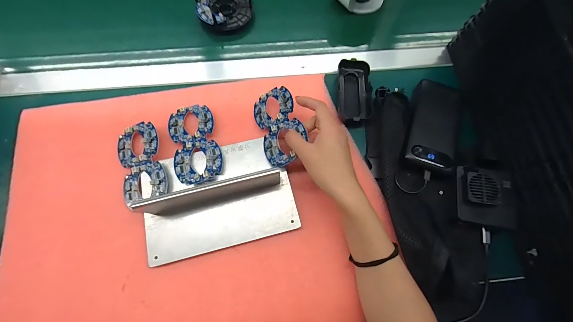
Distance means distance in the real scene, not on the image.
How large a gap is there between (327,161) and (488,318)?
1.343 ft

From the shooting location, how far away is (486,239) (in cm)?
33.9

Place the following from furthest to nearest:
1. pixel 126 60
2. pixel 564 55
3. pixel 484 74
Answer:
pixel 126 60, pixel 484 74, pixel 564 55

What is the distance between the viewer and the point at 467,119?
39.8 centimetres

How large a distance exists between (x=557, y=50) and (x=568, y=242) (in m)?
0.221

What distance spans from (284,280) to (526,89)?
0.402m

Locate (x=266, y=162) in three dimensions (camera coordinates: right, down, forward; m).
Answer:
(-0.029, 0.003, 0.357)

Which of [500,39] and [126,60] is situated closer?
[500,39]

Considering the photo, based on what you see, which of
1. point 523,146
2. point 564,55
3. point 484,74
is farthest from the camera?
point 484,74

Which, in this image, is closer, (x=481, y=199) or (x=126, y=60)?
(x=481, y=199)

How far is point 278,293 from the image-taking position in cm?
32.0

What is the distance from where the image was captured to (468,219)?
324mm

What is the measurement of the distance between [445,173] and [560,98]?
145 mm

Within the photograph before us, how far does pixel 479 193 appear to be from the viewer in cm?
32.9

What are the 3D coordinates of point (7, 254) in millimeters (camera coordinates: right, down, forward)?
(-354, 118, 317)

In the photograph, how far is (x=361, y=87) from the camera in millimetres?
419

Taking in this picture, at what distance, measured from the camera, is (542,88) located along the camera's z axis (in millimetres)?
308

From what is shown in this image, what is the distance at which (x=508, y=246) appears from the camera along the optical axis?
34.4 cm

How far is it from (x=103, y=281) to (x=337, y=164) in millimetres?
328

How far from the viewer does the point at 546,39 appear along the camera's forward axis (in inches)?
11.85

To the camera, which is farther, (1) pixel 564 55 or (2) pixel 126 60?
(2) pixel 126 60

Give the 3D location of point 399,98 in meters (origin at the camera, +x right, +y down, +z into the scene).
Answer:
(0.175, -0.097, 0.386)
